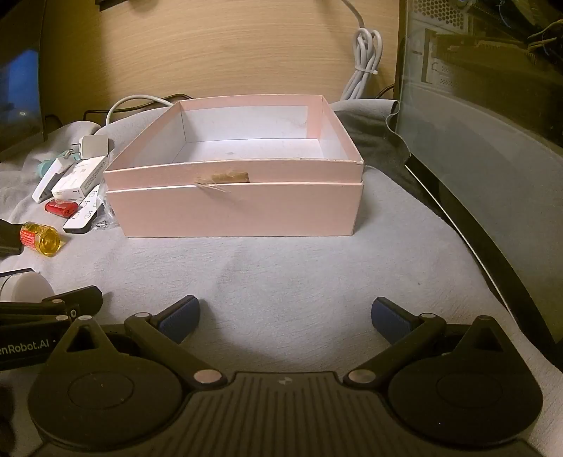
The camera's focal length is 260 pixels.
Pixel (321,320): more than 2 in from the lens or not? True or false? True.
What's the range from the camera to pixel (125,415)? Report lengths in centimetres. Maybe 3.7 cm.
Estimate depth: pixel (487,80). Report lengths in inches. Depth: 5.4 in.
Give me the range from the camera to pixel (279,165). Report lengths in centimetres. About 15.9 cm from the camera.
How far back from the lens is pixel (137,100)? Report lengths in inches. Depth: 13.3 in.
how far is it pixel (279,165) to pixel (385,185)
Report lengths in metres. ~0.148 m
